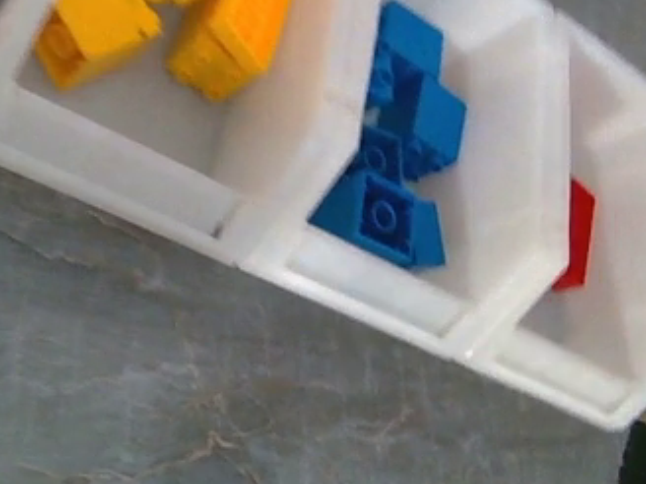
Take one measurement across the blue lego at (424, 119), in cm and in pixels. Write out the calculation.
True span ≈ 4.8 cm
Endpoints: (404, 81), (447, 163)
Span in the image = √((447 - 404)² + (163 - 81)²) = 93 px
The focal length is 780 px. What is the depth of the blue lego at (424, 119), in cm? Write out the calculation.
Distance from the camera = focal length · true span / span in the image = 780 · 4.8 / 93 = 40.3 cm
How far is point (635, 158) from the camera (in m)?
0.45
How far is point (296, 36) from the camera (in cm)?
32.6
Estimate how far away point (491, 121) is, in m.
0.39
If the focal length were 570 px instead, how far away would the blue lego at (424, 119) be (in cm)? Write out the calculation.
Distance from the camera = focal length · true span / span in the image = 570 · 4.8 / 93 = 29.4 cm
